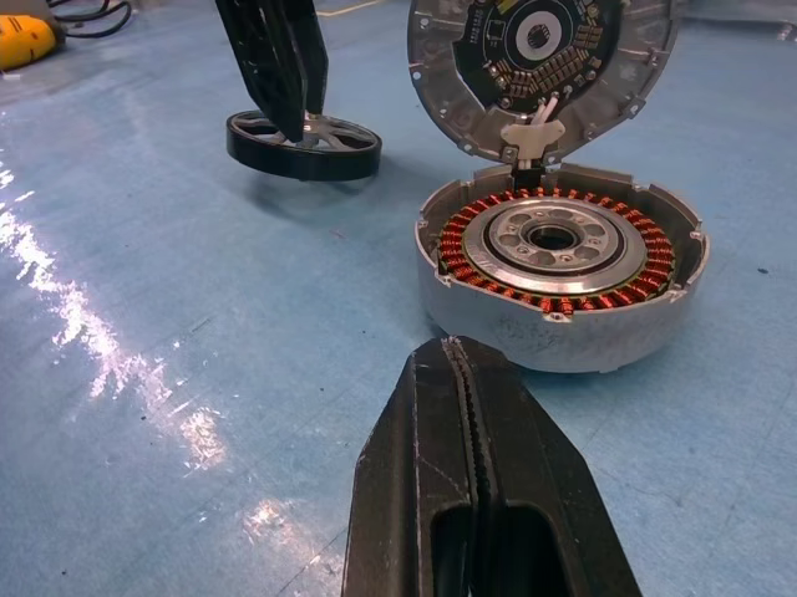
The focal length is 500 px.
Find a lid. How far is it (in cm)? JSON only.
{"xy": [568, 69], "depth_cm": 18.5}
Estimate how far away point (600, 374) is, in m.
0.162
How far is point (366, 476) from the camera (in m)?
0.066
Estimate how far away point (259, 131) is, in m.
0.266
